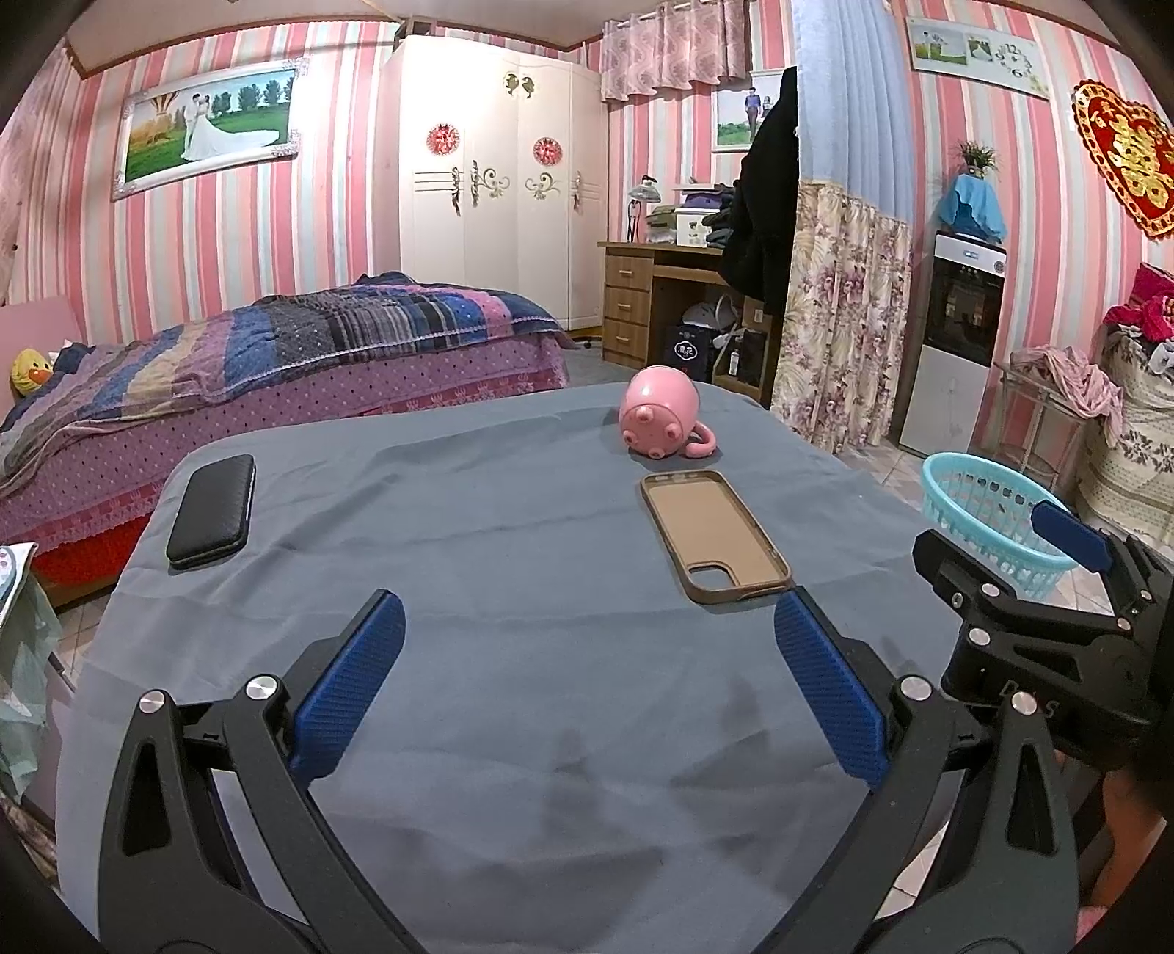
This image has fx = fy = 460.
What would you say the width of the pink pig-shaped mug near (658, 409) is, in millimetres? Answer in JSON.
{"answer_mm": 76}
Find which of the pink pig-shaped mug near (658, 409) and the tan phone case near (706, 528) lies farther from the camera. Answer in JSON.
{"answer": "pink pig-shaped mug"}
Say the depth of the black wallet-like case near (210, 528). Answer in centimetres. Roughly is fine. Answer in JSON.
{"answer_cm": 27}
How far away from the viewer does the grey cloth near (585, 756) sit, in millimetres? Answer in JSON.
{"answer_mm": 173}
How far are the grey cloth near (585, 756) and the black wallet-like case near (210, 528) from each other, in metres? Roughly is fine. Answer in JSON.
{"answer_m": 0.33}
